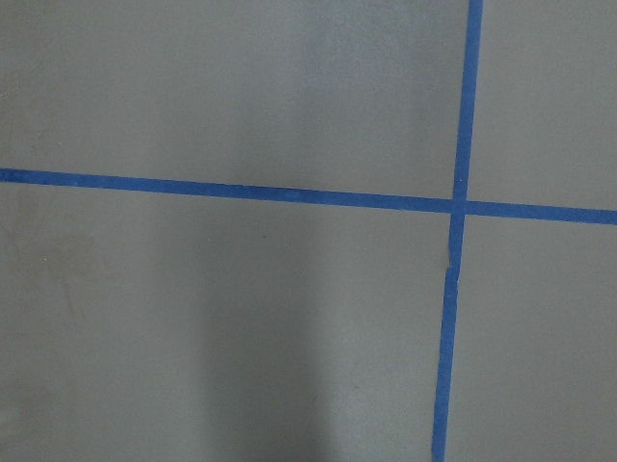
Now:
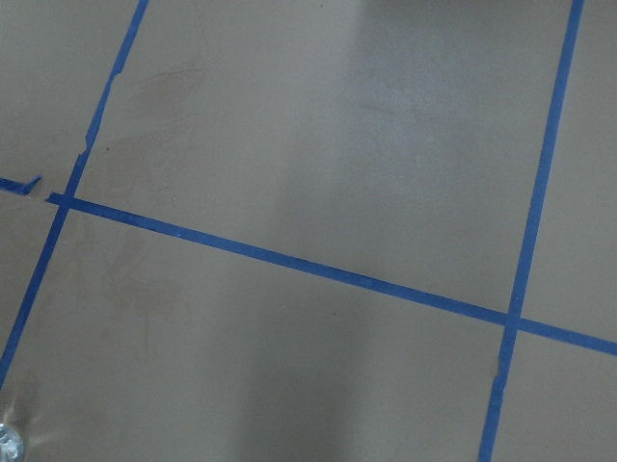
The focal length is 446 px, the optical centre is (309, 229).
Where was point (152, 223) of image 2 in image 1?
[43, 176]
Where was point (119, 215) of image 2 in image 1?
[3, 174]
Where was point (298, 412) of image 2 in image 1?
[248, 345]
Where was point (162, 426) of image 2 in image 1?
[110, 387]
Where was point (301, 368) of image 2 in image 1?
[241, 300]
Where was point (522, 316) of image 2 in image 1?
[467, 199]
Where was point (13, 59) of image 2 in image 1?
out of view
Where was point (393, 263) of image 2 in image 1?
[320, 168]
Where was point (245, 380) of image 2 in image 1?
[185, 324]
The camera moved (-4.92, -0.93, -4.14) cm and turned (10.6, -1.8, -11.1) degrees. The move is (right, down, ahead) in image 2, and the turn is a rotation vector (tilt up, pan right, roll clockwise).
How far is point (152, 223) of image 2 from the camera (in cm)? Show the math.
Same point in image 1: (43, 176)
Lens distortion: small
Without the rotation = (43, 176) rotated by (-10.6, 1.8, 11.1) degrees = (72, 211)
Parallax in x = 72 − 152 = -80 px
Pixels from centre = 72 − 309 = -237 px
Depth = (focal length × move right − pixels from centre × move ahead) ÷ parallax = (446 × (-4.92) − (-237) × (-4.14)) ÷ (-80) = (-2194.32 − 981.18) ÷ (-80) = -3175.5 ÷ (-80) = 39.7 cm
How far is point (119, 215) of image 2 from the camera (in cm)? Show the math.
Same point in image 1: (3, 174)
Lens distortion: small
Without the rotation = (3, 174) rotated by (-10.6, 1.8, 11.1) degrees = (36, 202)
Parallax in x = 36 − 119 = -83 px
Pixels from centre = 36 − 309 = -273 px
Depth = (focal length × move right − pixels from centre × move ahead) ÷ parallax = (446 × (-4.92) − (-273) × (-4.14)) ÷ (-83) = (-2194.32 − 1130.22) ÷ (-83) = -3324.54 ÷ (-83) = 40.1 cm
